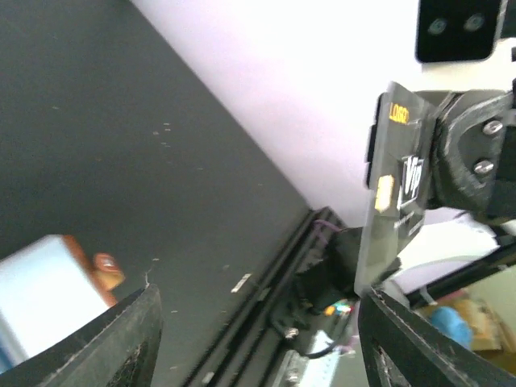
Q1. To keep clear of the card at pixel x=395, y=201, which way should the gripper head, left or right, from the camera's view?
A1. left

Q2. Pulling the card at pixel x=395, y=201 toward the side edge of the photo it's farthest from: left or right?
A2. left

Q3. For someone looking through this camera's viewfinder, is the holder at pixel x=48, y=290 on their right or left?
A3. left

Q4. Turning the picture 90 degrees clockwise into portrait, which half would hold the holder at pixel x=48, y=290, the top or bottom?
A4. top

